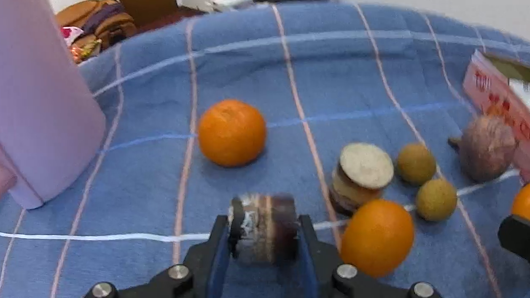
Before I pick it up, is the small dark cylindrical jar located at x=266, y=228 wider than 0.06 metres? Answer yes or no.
no
